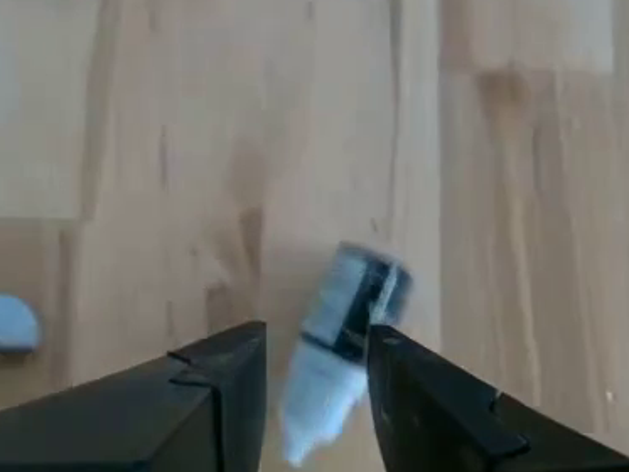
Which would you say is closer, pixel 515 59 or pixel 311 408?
pixel 311 408

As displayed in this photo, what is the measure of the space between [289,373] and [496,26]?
0.106m

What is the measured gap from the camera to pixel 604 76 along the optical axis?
147mm

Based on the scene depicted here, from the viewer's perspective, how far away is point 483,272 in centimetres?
13.6

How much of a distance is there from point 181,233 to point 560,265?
9.4 centimetres

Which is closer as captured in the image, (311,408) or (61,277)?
(311,408)

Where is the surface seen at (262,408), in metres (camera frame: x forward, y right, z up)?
(0.092, -0.009, -0.030)

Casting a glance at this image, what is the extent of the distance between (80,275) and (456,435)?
0.348 feet

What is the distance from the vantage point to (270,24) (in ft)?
0.503

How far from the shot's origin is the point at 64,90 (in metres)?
0.150

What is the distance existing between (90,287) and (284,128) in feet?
0.214

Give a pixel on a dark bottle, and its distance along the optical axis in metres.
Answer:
(349, 300), 0.115 metres

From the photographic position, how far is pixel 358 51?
15.1 cm

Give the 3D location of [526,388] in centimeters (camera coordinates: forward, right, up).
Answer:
(13.0, 4.9, -3.6)

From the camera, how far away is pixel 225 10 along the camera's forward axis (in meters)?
0.155

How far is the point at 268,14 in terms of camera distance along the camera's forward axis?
0.154 meters

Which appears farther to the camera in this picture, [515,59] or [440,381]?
[515,59]

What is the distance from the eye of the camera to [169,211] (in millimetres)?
141
